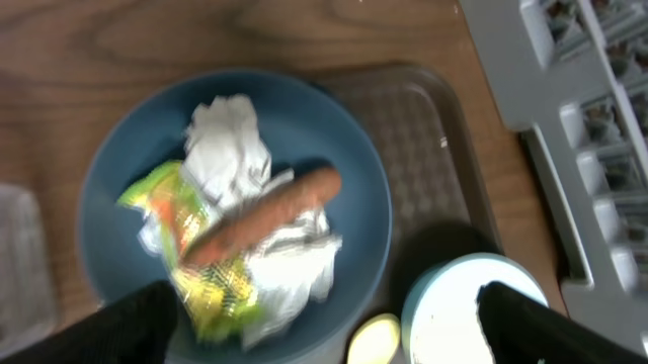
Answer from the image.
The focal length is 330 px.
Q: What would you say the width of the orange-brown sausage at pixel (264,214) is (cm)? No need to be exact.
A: Probably around 2 centimetres.
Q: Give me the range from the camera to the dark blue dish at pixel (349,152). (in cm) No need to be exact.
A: Somewhere near 25 centimetres.
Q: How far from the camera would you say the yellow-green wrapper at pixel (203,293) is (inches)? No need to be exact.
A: The camera is 9 inches from the yellow-green wrapper at pixel (203,293).
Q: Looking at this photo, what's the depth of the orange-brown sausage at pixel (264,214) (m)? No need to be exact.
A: That's 0.23 metres.
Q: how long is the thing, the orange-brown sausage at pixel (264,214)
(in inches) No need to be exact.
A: close to 5 inches
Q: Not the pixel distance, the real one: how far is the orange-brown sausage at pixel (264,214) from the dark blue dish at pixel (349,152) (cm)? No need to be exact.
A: approx 8 centimetres
